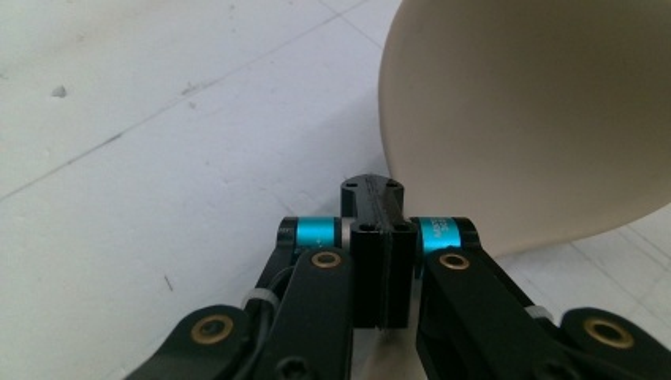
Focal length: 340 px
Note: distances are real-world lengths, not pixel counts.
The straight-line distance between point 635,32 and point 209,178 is 12.2 centimeters.
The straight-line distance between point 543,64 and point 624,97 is 1.9 centimeters.
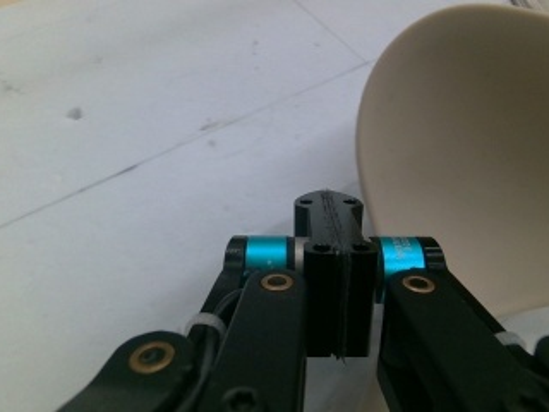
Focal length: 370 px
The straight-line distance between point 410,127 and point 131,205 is 9.3 centimeters.
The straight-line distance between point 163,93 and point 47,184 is 5.7 centimeters.
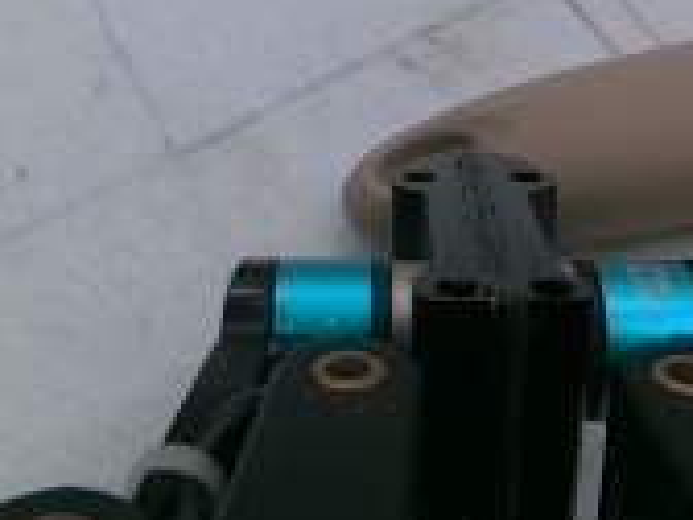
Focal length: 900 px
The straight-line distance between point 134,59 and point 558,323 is 9.3 centimeters.
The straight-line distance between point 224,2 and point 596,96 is 7.2 centimeters.
